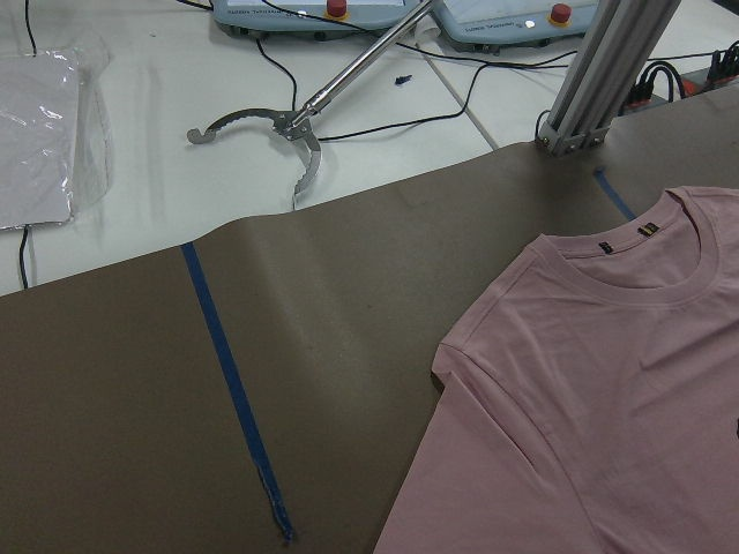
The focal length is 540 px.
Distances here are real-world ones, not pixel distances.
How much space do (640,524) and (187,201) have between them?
532mm

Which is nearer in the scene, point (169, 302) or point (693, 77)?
point (169, 302)

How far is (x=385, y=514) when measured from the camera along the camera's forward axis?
358 mm

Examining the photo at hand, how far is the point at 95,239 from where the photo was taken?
1.893 feet

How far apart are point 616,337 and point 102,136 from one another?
2.015ft

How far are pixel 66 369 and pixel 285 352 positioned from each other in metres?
0.16

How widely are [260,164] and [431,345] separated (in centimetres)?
35.0

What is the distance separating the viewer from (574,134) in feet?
1.75

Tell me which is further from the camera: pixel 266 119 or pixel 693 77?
pixel 693 77

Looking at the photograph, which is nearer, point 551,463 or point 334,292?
point 551,463

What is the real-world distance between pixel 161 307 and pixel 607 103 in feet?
1.46

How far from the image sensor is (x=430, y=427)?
1.282 feet

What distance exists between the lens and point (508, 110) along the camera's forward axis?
2.455ft

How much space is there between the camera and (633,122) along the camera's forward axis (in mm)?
590

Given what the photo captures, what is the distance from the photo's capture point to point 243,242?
0.46 m

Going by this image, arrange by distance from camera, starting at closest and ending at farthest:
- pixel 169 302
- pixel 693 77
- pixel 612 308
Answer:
pixel 169 302
pixel 612 308
pixel 693 77

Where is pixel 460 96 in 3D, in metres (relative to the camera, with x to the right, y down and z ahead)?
(0.126, -0.258, 0.755)

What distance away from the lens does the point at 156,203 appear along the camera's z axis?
24.00 inches

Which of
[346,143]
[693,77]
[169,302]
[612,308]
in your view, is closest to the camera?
[169,302]

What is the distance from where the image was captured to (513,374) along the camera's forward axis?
41.7cm

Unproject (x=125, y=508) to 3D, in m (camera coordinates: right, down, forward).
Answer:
(-0.158, 0.148, 0.347)

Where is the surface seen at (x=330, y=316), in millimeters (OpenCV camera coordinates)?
(-32, 30, 433)

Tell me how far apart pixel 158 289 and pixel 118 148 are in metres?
0.30
